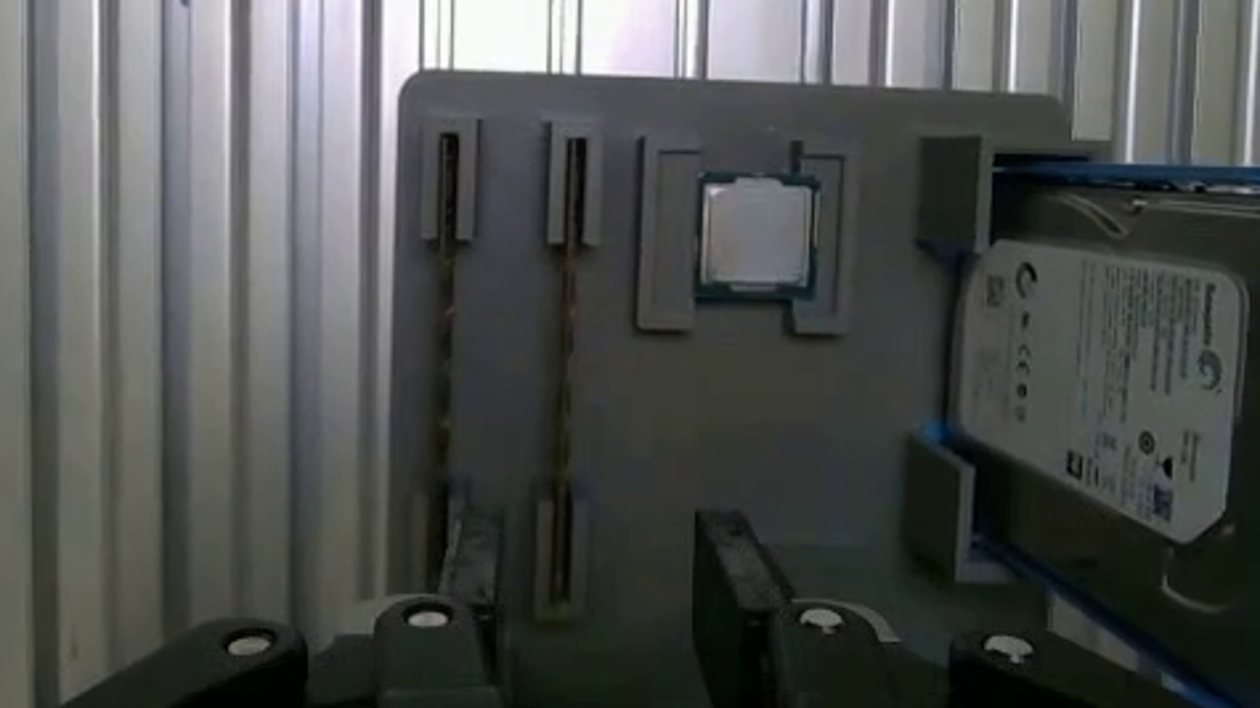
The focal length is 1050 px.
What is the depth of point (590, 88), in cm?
31.5
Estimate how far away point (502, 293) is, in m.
0.316
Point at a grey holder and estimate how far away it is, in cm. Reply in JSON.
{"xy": [741, 446], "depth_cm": 32.3}
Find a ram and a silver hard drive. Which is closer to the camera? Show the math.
Ram: at (563, 364), depth ≈ 31.6 cm
Silver hard drive: at (1149, 420), depth ≈ 22.9 cm
Comparison: 22.9 < 31.6
Closer to the camera: silver hard drive
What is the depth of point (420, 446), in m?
0.318
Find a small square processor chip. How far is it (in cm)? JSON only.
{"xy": [757, 232], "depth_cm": 30.8}
